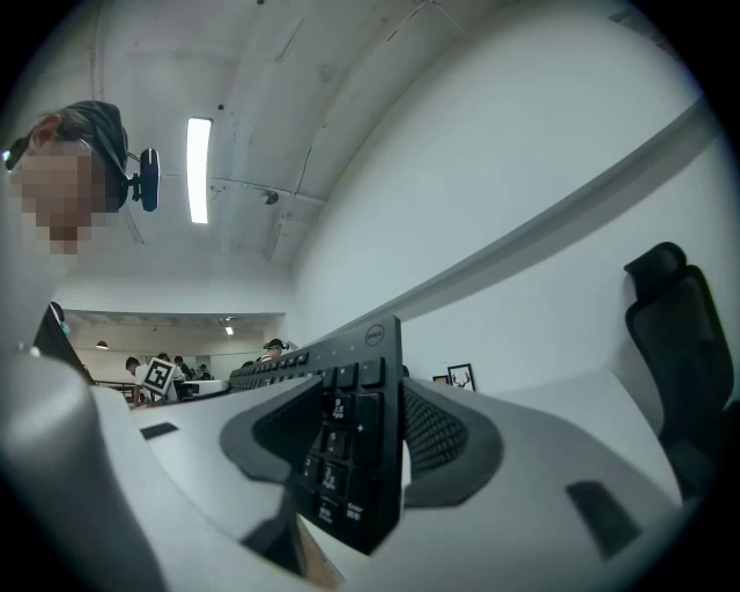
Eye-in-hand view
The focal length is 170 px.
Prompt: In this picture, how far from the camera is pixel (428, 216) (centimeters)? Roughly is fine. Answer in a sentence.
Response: The distance from the camera to pixel (428, 216) is 75 centimeters.

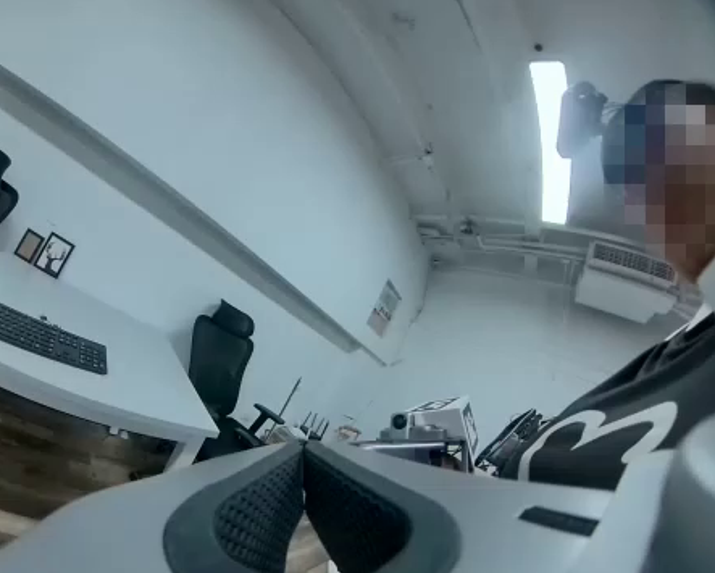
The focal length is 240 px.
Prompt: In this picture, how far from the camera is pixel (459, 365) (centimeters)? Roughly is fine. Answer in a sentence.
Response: The distance from the camera to pixel (459, 365) is 259 centimeters.

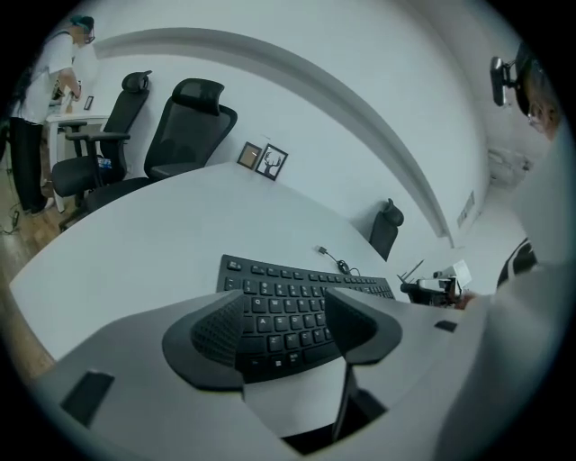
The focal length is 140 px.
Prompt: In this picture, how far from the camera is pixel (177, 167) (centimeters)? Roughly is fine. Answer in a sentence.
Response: The distance from the camera to pixel (177, 167) is 35 centimeters.

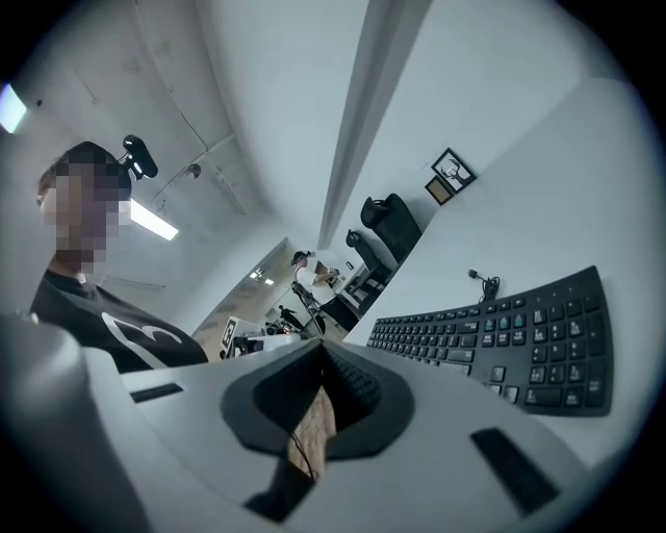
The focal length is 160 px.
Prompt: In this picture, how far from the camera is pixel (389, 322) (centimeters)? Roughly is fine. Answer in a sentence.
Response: The distance from the camera to pixel (389, 322) is 35 centimeters.

